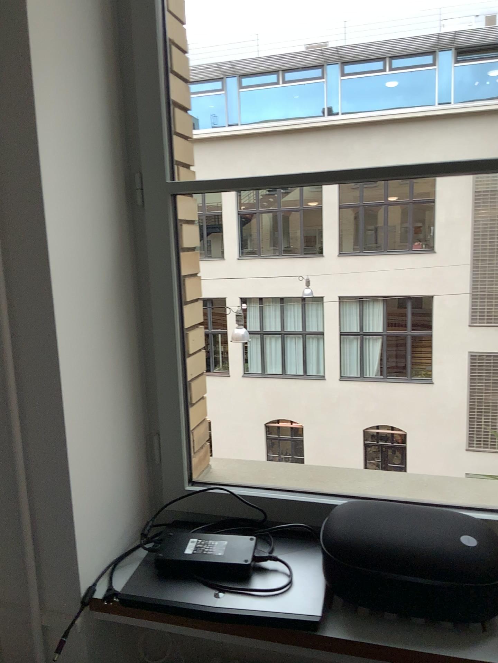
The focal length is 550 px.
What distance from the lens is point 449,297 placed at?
2.41 m

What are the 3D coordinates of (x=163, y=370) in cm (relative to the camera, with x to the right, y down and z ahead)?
(-19, 11, 127)

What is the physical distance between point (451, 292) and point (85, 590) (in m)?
1.89

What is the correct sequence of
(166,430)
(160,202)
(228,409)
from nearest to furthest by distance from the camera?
(160,202) → (166,430) → (228,409)

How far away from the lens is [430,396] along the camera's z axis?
8.24 ft

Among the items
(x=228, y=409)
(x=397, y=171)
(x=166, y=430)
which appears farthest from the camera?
(x=228, y=409)

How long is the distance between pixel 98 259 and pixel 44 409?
12.5 inches

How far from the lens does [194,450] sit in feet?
5.10

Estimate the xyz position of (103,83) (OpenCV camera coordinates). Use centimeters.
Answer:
(-30, -50, 114)

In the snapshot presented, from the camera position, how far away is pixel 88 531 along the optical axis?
3.59 ft

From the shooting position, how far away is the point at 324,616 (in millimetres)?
1061

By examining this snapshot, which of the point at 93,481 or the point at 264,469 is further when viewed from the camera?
the point at 264,469

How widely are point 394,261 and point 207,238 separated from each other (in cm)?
167

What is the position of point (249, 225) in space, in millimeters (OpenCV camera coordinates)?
(9, -777, 4324)

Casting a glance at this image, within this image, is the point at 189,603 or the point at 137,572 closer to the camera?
the point at 189,603

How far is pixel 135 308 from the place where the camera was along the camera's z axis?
127 centimetres

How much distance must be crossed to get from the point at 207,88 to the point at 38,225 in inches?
124

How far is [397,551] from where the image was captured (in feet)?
3.17

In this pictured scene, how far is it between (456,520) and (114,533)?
27.8 inches

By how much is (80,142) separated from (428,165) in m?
0.68

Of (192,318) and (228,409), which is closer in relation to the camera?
(192,318)

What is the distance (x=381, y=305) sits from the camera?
2.63 metres

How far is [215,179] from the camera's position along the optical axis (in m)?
1.15
